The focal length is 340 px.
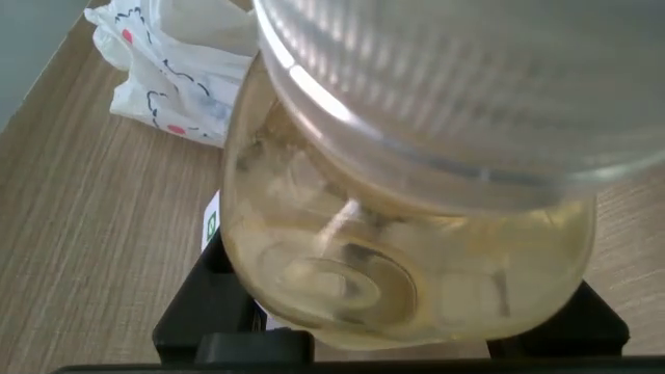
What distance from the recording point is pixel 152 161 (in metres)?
0.250

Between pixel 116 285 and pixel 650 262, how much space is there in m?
0.397

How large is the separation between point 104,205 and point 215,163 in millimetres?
84

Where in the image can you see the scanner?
(212, 224)

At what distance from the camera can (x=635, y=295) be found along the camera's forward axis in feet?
0.918

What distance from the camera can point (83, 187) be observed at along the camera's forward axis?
0.215 metres

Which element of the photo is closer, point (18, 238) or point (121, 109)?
point (18, 238)

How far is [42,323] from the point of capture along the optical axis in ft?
0.553

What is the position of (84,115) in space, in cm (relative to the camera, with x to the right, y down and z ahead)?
(-17.8, -5.0, 24.2)

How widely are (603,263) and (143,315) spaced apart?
369 mm

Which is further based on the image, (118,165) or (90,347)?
(118,165)

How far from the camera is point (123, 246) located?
207 mm

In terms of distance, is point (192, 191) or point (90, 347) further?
point (192, 191)

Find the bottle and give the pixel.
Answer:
[417,208]

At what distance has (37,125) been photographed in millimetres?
222

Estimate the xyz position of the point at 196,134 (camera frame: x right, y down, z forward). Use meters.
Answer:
(-0.099, -0.038, 0.248)

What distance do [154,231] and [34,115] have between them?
0.112 m

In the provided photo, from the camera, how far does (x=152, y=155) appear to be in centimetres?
25.2

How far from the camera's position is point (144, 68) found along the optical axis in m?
0.227
